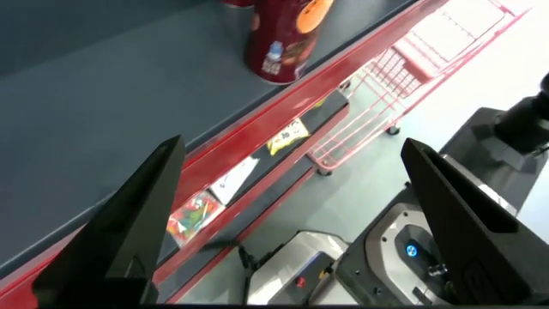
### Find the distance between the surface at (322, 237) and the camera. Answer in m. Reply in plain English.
It's roughly 1.021 meters from the lens.

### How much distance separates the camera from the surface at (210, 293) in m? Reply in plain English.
1.026 meters.

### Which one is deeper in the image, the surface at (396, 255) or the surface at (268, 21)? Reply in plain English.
The surface at (396, 255) sits farther back.

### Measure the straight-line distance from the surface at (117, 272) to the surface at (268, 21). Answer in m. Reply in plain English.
It comes to 0.220 meters.

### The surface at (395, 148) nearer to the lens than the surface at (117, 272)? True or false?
false

